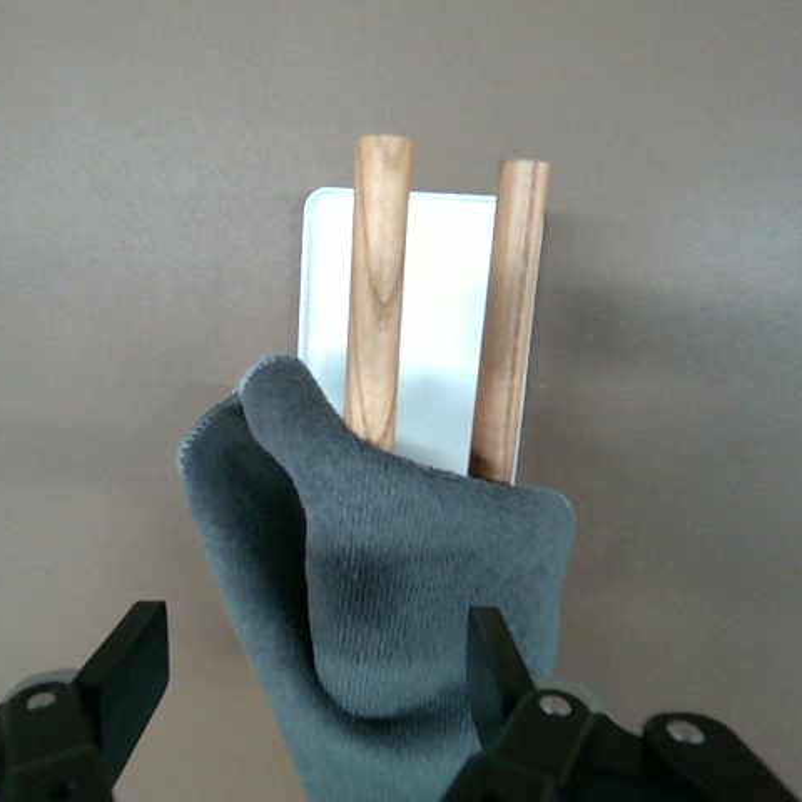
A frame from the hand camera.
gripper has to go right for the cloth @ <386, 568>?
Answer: Yes
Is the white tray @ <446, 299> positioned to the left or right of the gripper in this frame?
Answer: Right
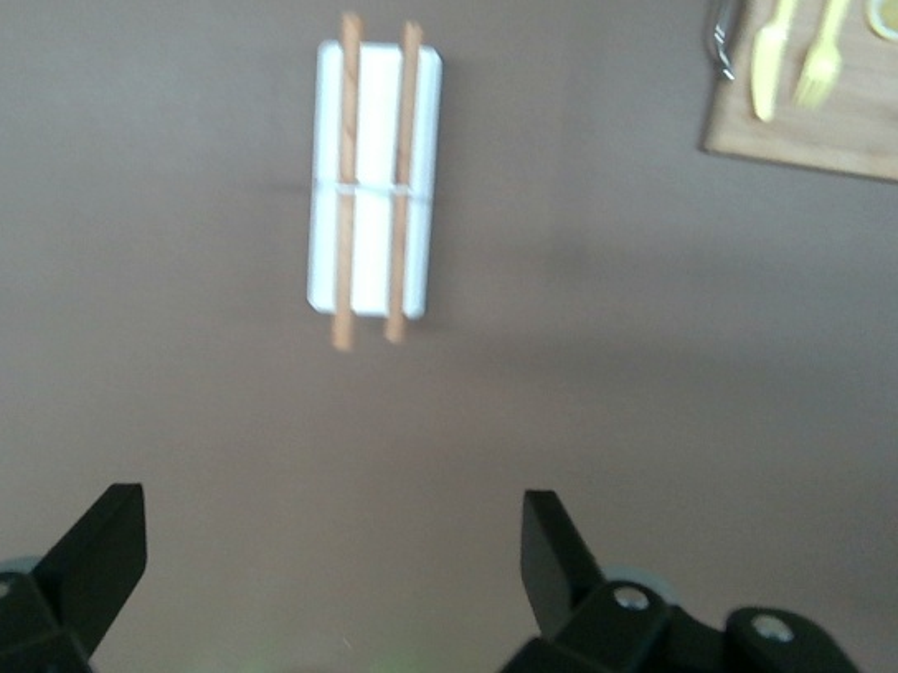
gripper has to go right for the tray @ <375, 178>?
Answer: Yes
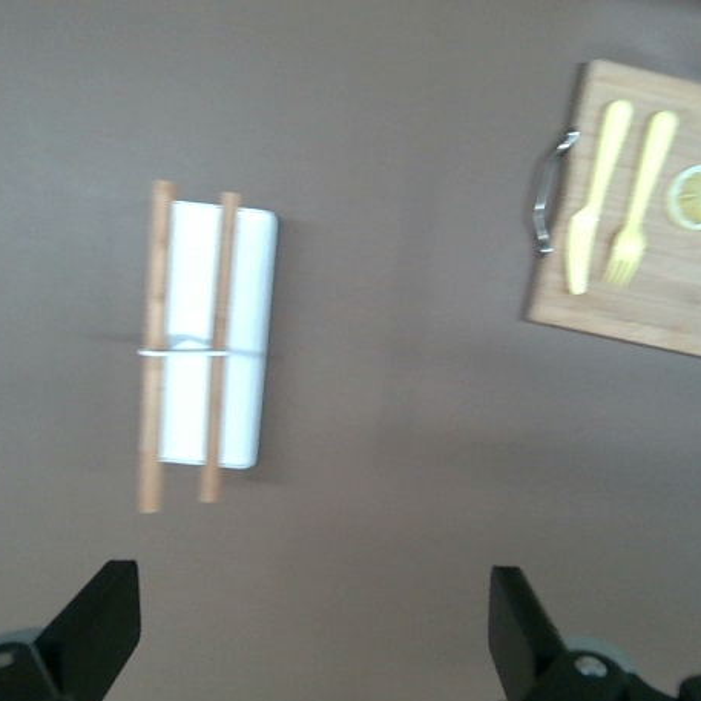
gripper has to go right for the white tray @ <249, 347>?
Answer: No
